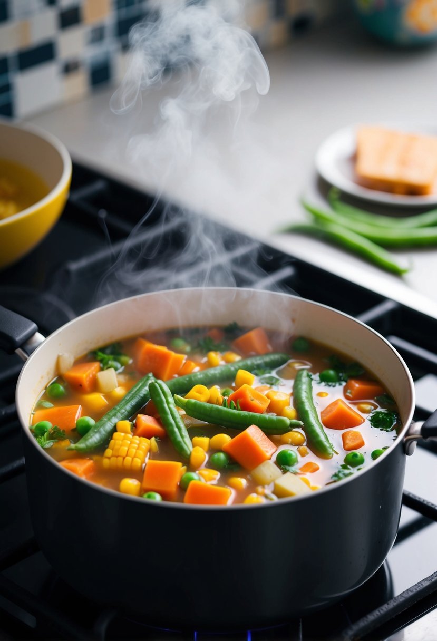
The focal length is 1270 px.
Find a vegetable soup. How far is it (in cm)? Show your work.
Position in the image: (214, 415)
Endpoints: (32, 415), (399, 420)
Span in pixels = sqrt((399 - 32)^2 + (420 - 415)^2) = 367 px
True span: about 24.4 cm
Depth = focal length * true span / span in pixels = 1270 * 24.4 / 367 = 84.4 cm
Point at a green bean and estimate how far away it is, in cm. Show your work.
Position in the image: (234, 417)
Endpoints: (175, 403), (301, 426)
Span in pixels = sqrt((301 - 175)^2 + (426 - 403)^2) = 128 px
True span: about 8.3 cm
Depth = focal length * true span / span in pixels = 1270 * 8.3 / 128 = 82.4 cm
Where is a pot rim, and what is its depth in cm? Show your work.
Position in the image: (240, 505)
Endpoints: (18, 415), (413, 409)
Span in pixels = sqrt((413 - 18)^2 + (415 - 409)^2) = 395 px
True span: about 22.0 cm
Depth = focal length * true span / span in pixels = 1270 * 22.0 / 395 = 70.7 cm
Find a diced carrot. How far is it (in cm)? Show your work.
Position in the image: (250, 447)
Endpoints: (222, 449), (275, 446)
Span in pixels = sqrt((275 - 222)^2 + (449 - 446)^2) = 53 px
True span: about 3.4 cm
Depth = focal length * true span / span in pixels = 1270 * 3.4 / 53 = 81.5 cm
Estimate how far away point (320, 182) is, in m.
1.28
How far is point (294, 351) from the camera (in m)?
0.94
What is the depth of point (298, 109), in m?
1.45
